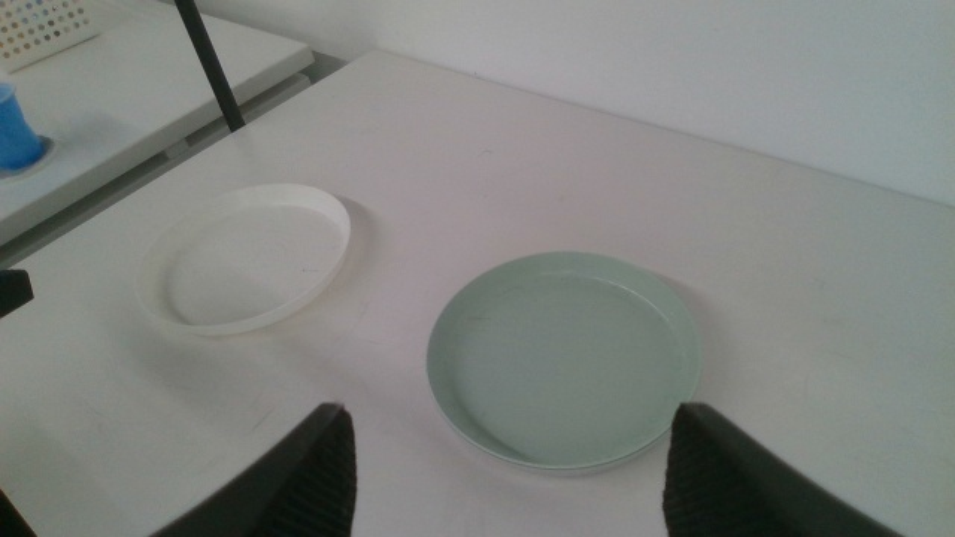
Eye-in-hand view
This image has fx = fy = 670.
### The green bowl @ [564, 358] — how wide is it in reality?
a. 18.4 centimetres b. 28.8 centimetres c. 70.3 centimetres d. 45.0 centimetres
a

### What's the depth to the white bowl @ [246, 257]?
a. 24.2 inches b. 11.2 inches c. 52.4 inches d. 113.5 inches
a

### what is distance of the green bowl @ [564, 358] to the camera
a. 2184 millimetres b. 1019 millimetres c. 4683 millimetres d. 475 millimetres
d

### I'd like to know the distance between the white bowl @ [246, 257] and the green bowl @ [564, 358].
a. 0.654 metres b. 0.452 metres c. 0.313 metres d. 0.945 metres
c

